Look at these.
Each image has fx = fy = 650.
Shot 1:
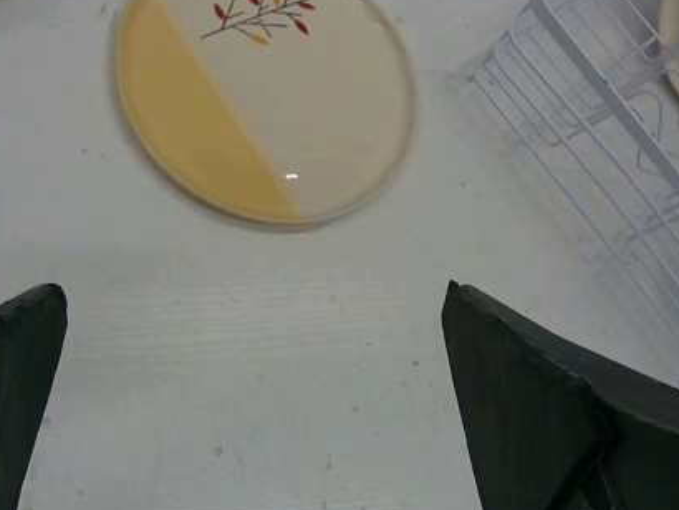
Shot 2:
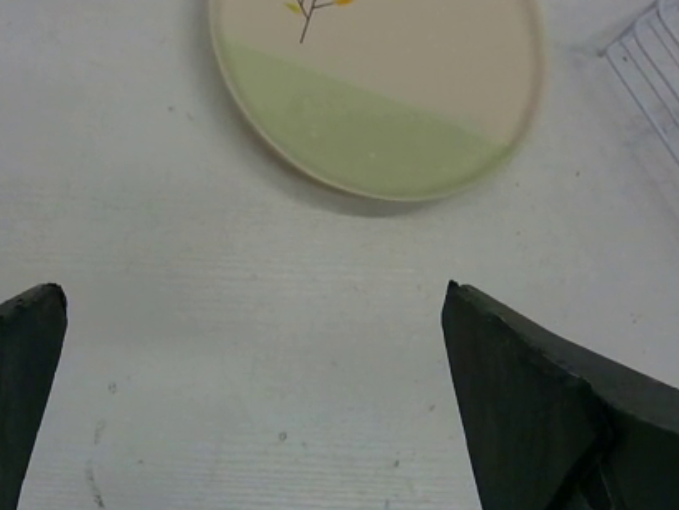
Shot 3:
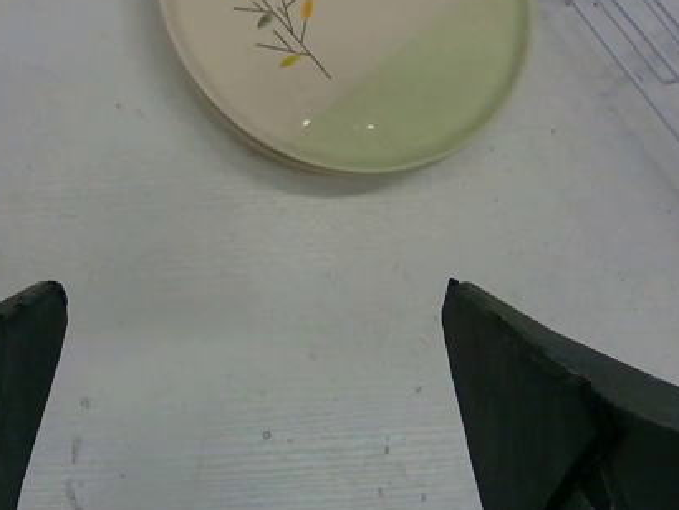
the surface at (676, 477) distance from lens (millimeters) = 66
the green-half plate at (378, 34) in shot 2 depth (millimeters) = 382
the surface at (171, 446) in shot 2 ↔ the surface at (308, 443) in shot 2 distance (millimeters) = 72
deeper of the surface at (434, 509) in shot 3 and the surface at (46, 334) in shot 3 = surface at (434, 509) in shot 3
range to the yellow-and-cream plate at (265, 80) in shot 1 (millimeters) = 418
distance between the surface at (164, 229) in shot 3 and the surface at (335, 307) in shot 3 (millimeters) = 100
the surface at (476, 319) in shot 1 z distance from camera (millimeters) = 127
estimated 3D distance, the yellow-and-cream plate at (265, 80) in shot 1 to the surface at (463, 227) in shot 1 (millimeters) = 168
